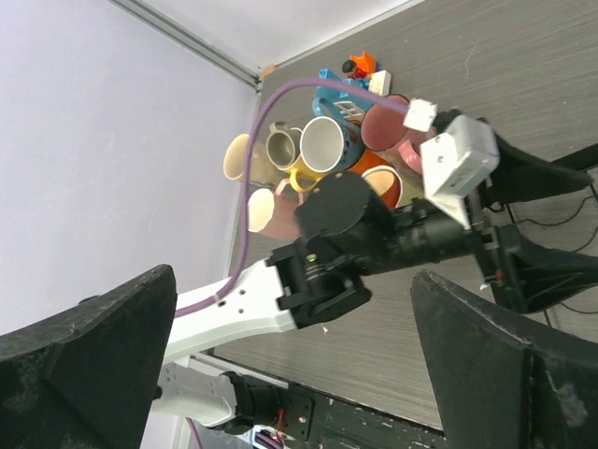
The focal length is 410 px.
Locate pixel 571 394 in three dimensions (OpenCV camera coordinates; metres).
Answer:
(0.043, 0.027, 0.062)

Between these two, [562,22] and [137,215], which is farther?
[137,215]

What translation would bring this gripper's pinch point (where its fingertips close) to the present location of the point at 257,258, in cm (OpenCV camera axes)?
(-8.8, 5.5, 73.4)

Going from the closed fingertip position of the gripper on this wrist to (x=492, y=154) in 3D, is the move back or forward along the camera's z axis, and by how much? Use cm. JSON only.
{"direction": "forward", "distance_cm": 11.4}

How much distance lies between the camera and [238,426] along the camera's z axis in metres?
0.640

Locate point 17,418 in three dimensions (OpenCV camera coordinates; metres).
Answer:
(-0.046, 0.032, 0.066)

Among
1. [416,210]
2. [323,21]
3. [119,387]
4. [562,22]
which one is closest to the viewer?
[119,387]

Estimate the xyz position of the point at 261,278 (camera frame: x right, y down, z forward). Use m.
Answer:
(-0.036, 0.051, 0.385)

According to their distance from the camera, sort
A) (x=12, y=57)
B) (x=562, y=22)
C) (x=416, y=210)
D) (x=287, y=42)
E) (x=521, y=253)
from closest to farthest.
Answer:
(x=521, y=253), (x=416, y=210), (x=562, y=22), (x=12, y=57), (x=287, y=42)

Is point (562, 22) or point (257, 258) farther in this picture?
point (257, 258)

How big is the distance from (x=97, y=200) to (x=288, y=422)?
0.576 meters

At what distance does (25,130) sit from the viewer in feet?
2.464

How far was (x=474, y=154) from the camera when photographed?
0.256 m

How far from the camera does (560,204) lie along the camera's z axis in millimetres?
473

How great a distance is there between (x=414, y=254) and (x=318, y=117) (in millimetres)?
323

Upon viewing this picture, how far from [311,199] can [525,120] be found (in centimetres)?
38.9

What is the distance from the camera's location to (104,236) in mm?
842

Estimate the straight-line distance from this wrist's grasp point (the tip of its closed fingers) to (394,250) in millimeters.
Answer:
216

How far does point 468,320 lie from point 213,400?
1.838ft

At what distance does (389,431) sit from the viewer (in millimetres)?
570

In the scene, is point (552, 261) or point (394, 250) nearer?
point (552, 261)

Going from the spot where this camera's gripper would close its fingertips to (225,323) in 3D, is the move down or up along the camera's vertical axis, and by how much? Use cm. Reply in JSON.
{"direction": "down", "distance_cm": 7.1}

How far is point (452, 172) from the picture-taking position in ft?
0.869

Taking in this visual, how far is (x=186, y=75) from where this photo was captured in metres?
0.985

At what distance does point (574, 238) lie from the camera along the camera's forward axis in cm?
45.4

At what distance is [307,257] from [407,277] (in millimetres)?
284

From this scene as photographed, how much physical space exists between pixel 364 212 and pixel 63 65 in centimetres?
78.0
